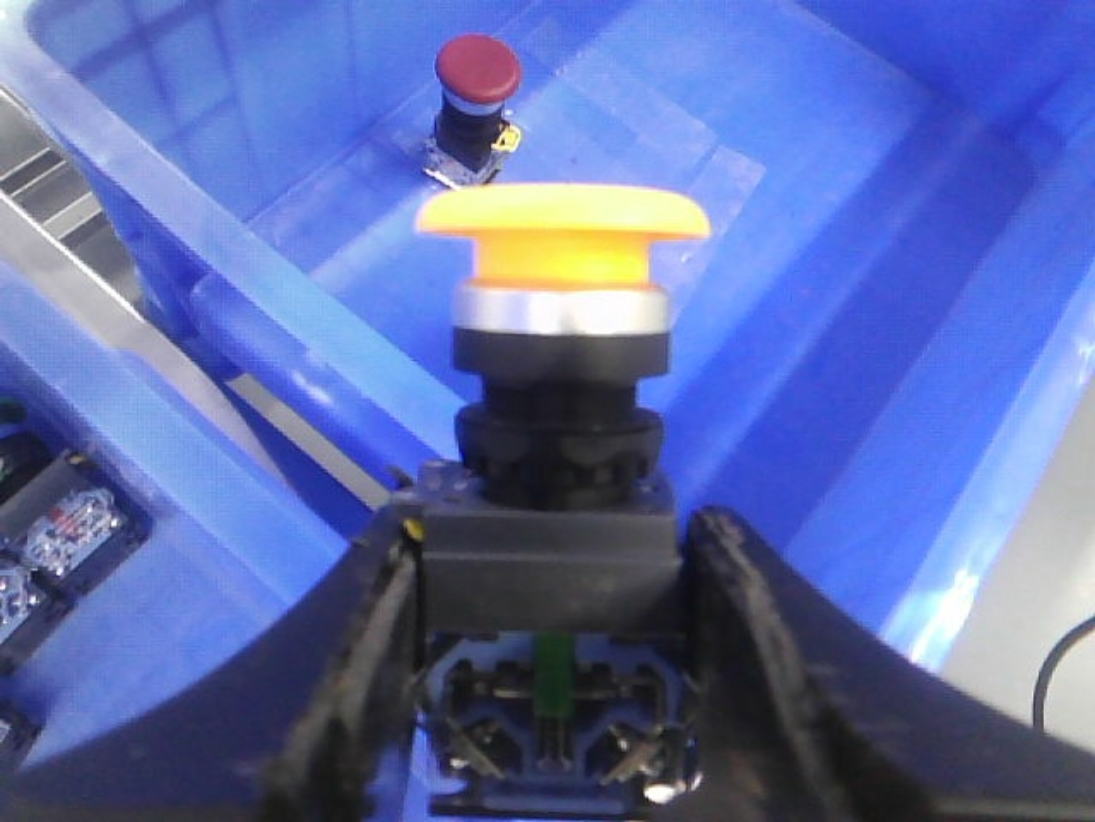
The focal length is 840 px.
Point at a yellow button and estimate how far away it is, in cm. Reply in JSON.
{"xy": [544, 235], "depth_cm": 10.7}
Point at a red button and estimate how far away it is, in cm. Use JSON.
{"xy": [476, 64], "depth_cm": 35.2}
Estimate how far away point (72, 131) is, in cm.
24.1
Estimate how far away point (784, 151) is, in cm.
48.3
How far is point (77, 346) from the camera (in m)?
0.22
